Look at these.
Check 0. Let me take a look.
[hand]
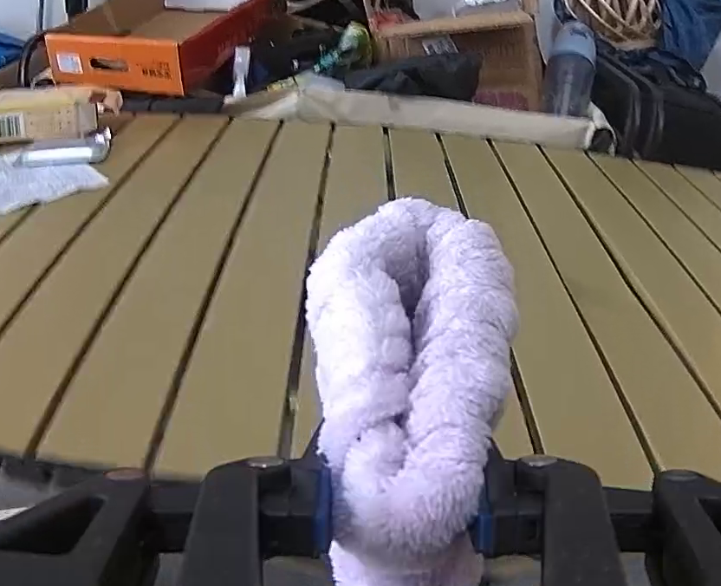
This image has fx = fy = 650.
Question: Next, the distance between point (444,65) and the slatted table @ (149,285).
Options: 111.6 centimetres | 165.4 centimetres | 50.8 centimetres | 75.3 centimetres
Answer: 50.8 centimetres

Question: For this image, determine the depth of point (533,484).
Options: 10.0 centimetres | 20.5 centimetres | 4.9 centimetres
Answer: 10.0 centimetres

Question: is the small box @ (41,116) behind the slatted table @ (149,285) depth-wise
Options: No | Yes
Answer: Yes

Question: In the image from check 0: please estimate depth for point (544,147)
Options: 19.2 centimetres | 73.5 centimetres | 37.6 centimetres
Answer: 73.5 centimetres

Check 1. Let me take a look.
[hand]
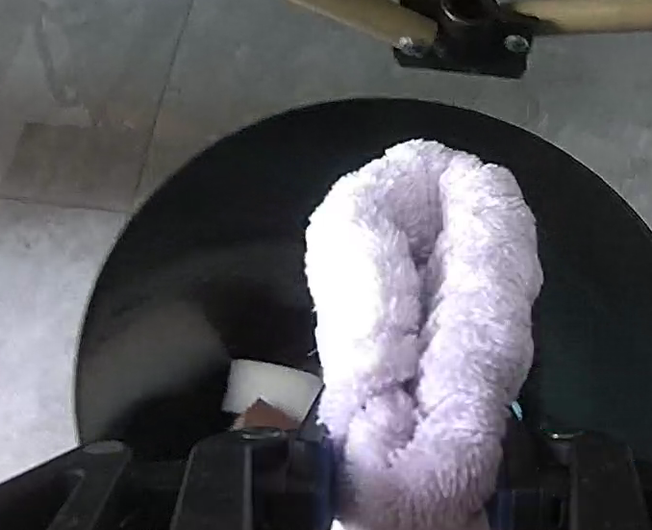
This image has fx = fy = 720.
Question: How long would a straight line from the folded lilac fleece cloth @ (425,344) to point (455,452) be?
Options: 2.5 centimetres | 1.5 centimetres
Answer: 2.5 centimetres

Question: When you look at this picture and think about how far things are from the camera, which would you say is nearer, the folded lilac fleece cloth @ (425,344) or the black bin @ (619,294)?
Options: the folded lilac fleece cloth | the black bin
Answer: the folded lilac fleece cloth

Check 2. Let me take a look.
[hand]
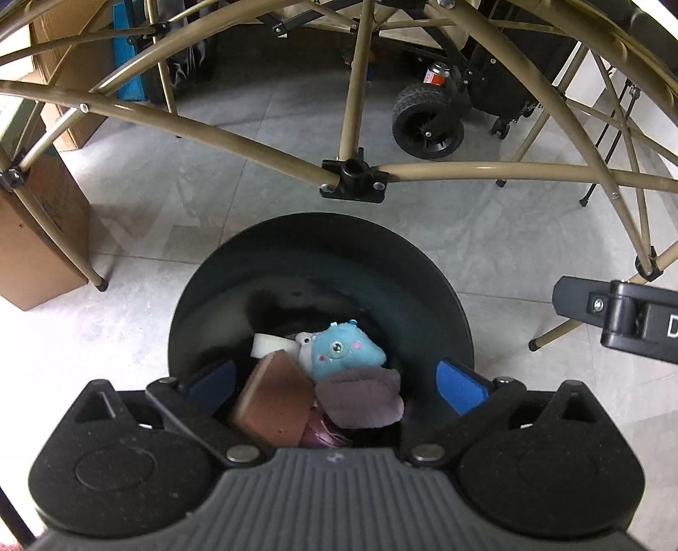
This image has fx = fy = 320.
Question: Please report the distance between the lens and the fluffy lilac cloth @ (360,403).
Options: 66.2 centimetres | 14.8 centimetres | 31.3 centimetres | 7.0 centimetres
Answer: 31.3 centimetres

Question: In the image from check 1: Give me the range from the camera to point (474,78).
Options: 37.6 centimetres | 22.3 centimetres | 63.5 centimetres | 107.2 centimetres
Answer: 63.5 centimetres

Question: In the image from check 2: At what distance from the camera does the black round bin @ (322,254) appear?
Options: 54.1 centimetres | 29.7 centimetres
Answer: 29.7 centimetres

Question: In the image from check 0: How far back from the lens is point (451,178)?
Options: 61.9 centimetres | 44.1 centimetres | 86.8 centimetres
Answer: 61.9 centimetres

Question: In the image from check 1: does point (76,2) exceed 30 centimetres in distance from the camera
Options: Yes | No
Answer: Yes

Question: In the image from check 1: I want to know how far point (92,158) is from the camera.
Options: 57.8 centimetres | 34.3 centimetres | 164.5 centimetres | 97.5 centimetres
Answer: 57.8 centimetres

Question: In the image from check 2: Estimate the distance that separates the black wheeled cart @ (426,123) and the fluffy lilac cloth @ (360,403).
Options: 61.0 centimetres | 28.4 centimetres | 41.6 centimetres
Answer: 61.0 centimetres

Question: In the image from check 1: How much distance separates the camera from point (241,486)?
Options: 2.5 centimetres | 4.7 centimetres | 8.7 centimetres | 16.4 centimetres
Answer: 8.7 centimetres

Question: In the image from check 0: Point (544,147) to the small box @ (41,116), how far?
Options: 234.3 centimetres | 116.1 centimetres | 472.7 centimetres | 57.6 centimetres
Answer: 57.6 centimetres

